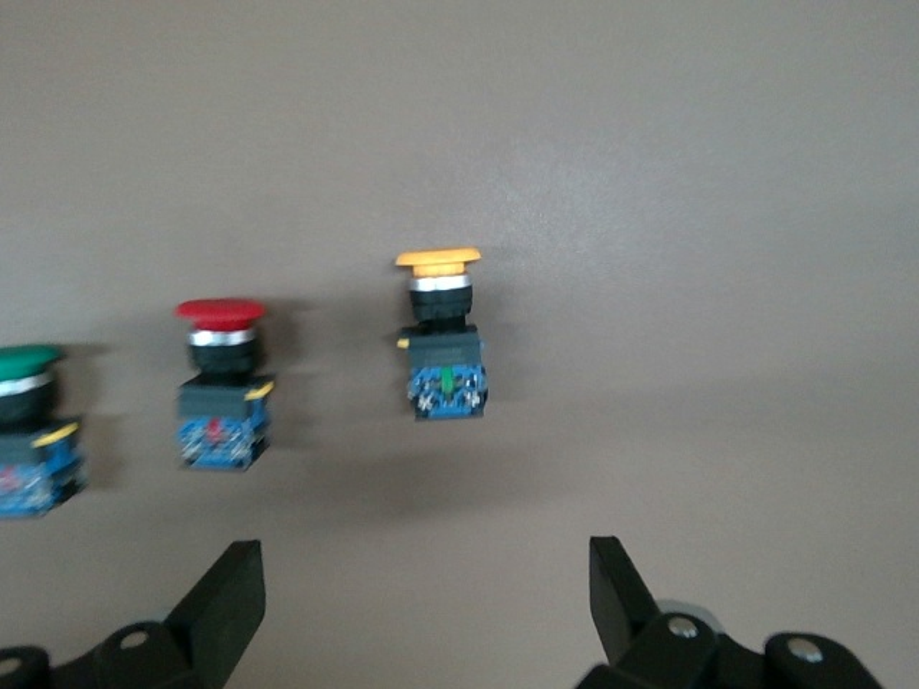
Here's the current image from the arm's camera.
Operator: gripper pushed 0.045m where it points... still short of the yellow button near (441, 338)? Write 1 for yes and 0 for no.
Robot: 1
Operator: Given the wrist camera frame, should the end effector be moved up or down to point directly at the yellow button near (441, 338)?
Robot: Shift up, then it points at the yellow button near (441, 338).
Operator: how far is the yellow button near (441, 338) off the gripper centerline, left or right?
Robot: Around 0.002m to the right.
